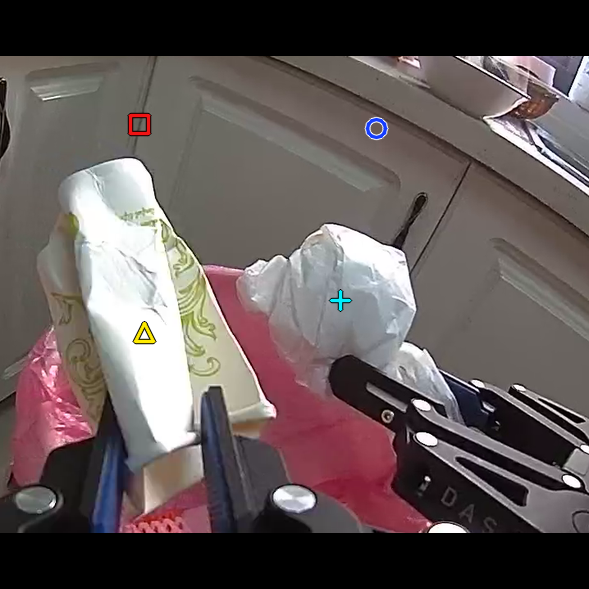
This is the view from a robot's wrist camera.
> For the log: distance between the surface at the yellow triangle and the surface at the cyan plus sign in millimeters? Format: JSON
{"answer_mm": 106}
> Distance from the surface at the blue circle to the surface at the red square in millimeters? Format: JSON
{"answer_mm": 360}
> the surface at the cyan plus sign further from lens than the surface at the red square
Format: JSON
{"answer": false}
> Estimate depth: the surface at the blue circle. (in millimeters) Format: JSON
{"answer_mm": 583}
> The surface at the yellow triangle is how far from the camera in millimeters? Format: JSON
{"answer_mm": 116}
